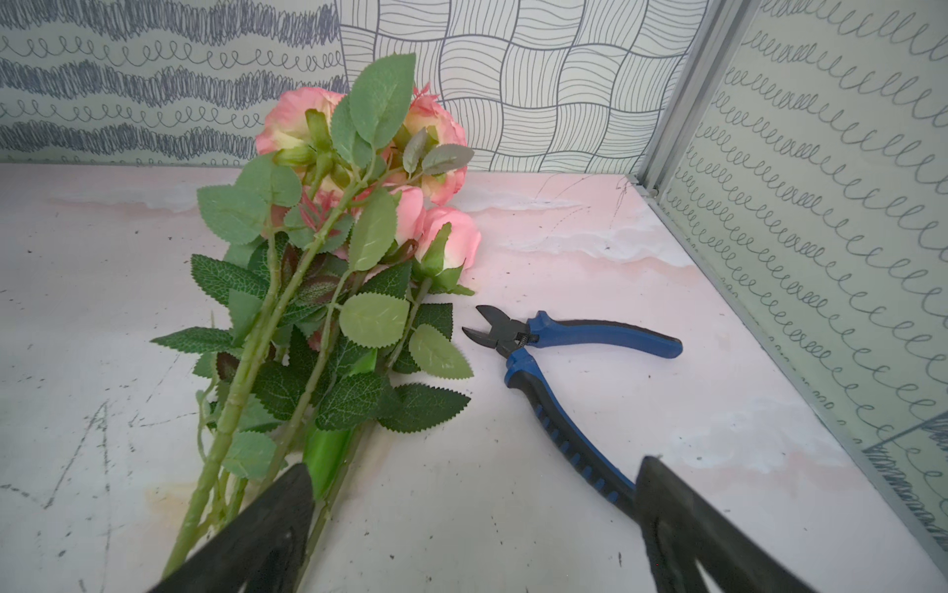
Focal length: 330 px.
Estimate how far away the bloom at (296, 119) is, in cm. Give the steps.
Actual span ≈ 4.9 cm
Endpoints: (274, 151), (319, 88)
Apparent span = √((319 - 274)² + (151 - 88)²) = 77 px
Distance from the camera = focal length × actual span / apparent span = 330 × 4.9 / 77 = 21.0 cm
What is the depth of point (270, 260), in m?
0.17
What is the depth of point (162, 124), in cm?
36.6
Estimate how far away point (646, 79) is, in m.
0.39
